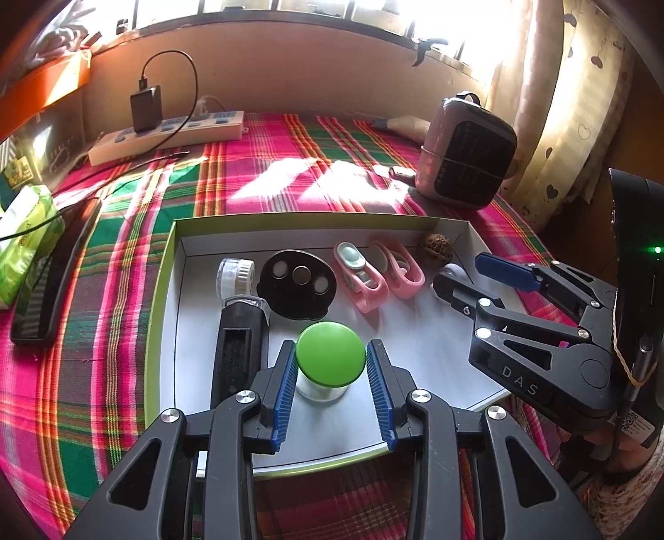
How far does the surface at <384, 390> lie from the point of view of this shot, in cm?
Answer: 8.3 centimetres
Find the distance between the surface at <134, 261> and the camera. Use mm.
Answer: 155 millimetres
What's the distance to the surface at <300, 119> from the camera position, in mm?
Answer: 395 millimetres
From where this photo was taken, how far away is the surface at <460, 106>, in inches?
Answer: 7.7 inches
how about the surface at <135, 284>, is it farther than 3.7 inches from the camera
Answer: Yes
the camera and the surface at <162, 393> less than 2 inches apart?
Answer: No
